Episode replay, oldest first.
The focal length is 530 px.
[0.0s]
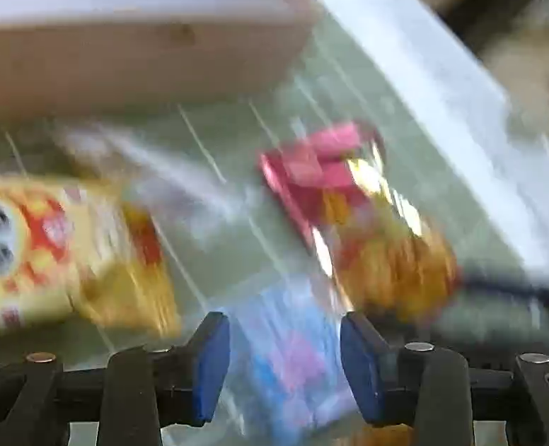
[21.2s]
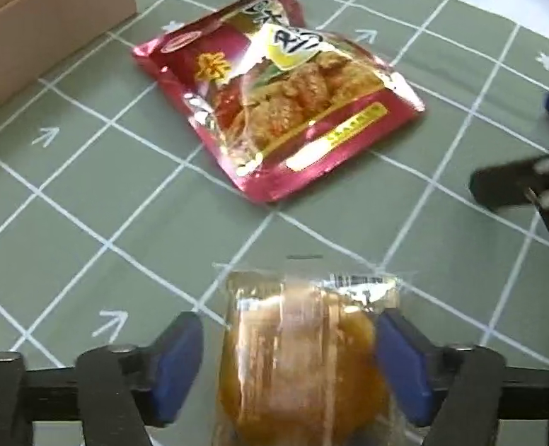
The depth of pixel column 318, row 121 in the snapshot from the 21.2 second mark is 226 mm.
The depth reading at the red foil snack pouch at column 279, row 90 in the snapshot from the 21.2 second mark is 233 mm.
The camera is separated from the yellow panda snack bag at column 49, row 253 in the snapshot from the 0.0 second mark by 180 mm.
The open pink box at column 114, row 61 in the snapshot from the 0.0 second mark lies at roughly 220 mm from the camera.
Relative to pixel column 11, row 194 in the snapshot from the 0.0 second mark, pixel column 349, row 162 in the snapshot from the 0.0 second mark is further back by 126 mm.
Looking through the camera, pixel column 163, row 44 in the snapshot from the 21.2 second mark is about 258 mm away.
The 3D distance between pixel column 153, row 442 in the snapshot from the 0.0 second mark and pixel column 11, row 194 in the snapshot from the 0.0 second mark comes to 145 mm.
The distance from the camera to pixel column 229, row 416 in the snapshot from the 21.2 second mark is 139 mm.
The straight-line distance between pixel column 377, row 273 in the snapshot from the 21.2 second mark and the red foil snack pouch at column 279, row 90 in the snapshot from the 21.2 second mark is 94 mm.
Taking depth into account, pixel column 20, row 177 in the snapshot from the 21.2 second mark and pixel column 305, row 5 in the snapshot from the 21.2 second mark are 186 mm apart.
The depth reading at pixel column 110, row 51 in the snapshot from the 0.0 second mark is 213 mm.
